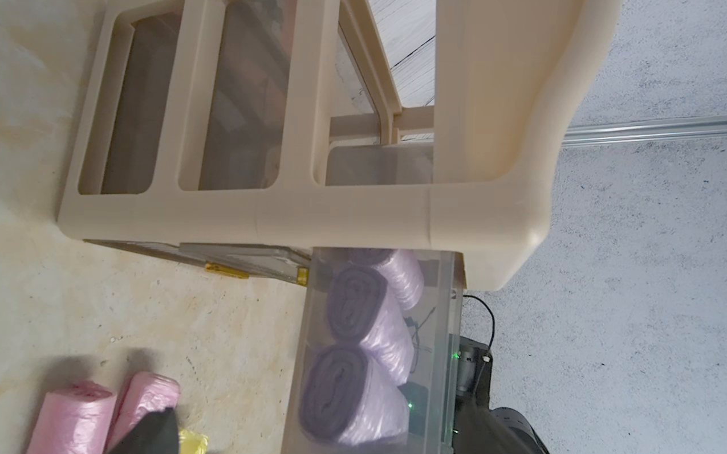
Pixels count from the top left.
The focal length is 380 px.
So which is further, the spot at pixel x=463, y=422 or the spot at pixel x=121, y=203? Use a full sentence. Answer: Of the spot at pixel x=463, y=422 and the spot at pixel x=121, y=203, the camera is farther from the spot at pixel x=121, y=203.
So which is further, the spot at pixel x=303, y=402 or the spot at pixel x=519, y=441? Use a full sentence. Answer: Of the spot at pixel x=303, y=402 and the spot at pixel x=519, y=441, the camera is farther from the spot at pixel x=303, y=402.
So which is further, the spot at pixel x=19, y=298 or the spot at pixel x=589, y=7? Use a full sentence. Answer: Of the spot at pixel x=19, y=298 and the spot at pixel x=589, y=7, the camera is farther from the spot at pixel x=19, y=298.
